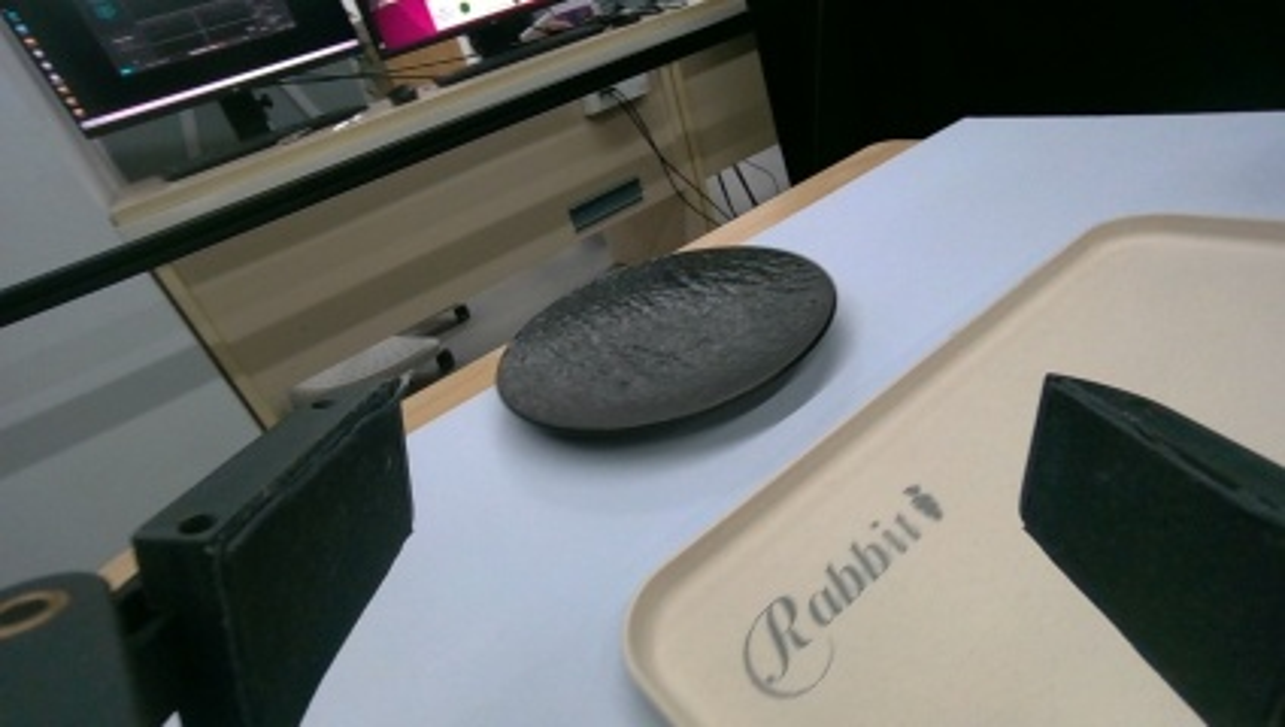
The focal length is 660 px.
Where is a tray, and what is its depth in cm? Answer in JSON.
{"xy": [868, 604], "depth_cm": 22.1}
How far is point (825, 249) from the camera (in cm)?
47.8
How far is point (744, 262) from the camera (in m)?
0.449
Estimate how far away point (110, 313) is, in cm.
110.6
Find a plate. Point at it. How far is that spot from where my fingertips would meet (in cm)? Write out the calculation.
Where the fingertips would meet: at (698, 406), depth ≈ 11.4 cm
Plate: at (692, 325), depth ≈ 41.8 cm
Ahead = object depth − fingertip depth = 41.8 − 11.4 = 30.4 cm
Right of the fingertips ≈ 2.2 cm
Down from the fingertips ≈ -3.1 cm
Distance = √(ahead² + right² + down²) = √(30.4² + 2.2² + (-3.1)²) = 30.6 cm
